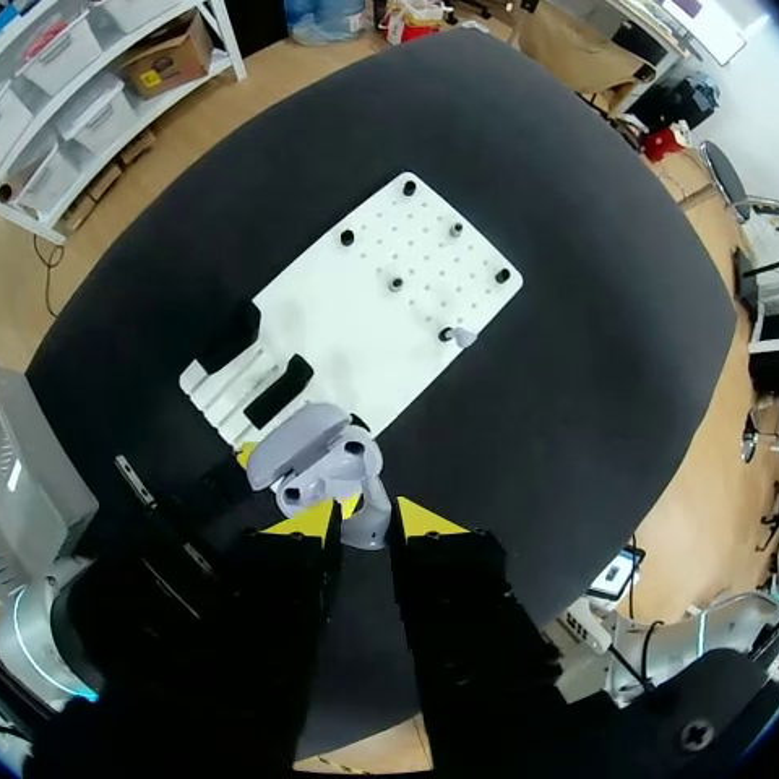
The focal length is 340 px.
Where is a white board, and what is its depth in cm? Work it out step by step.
Location: (335, 309)
Edges: (292, 263), (412, 403)
Size in pixels = √((412 - 292)² + (403 - 263)²) = 184 px
Actual size ≈ 15.9 cm
Depth = focal length · actual size / size in pixels = 340 · 15.9 / 184 = 29.4 cm
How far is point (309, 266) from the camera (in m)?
0.283
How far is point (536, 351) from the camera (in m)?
0.298
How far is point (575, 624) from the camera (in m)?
0.377
